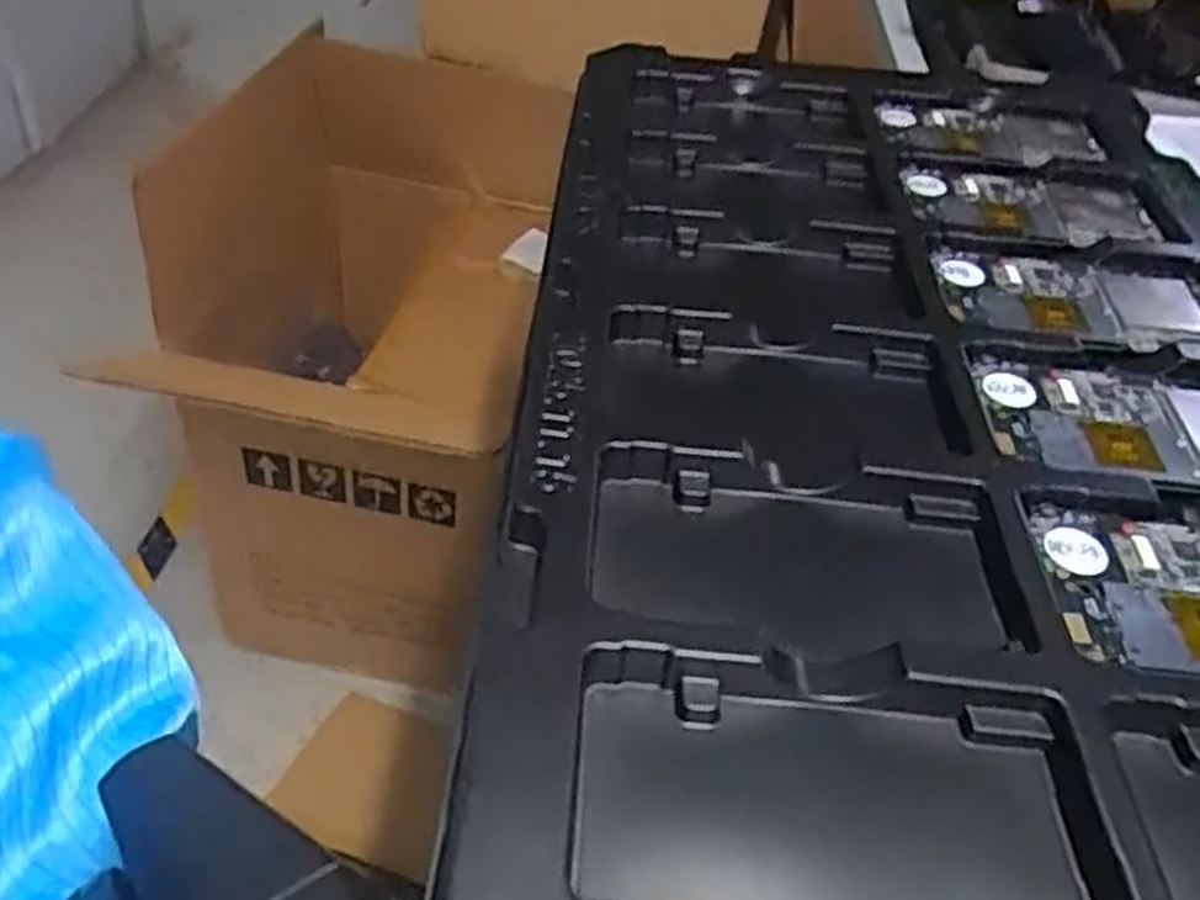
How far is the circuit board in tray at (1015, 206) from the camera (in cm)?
49.8
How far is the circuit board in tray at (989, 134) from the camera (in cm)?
56.3
